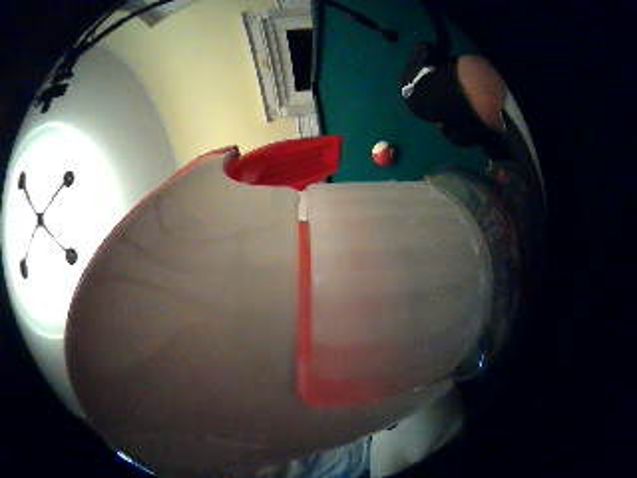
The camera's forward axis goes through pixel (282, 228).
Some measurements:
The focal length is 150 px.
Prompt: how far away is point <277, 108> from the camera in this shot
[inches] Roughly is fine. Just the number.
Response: 86

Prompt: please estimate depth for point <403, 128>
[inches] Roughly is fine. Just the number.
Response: 9

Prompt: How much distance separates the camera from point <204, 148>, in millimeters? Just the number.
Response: 2755

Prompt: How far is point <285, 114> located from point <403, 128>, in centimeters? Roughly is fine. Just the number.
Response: 267

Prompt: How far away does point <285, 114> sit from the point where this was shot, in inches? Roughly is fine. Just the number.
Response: 89

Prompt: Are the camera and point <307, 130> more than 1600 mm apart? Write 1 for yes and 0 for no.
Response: 1

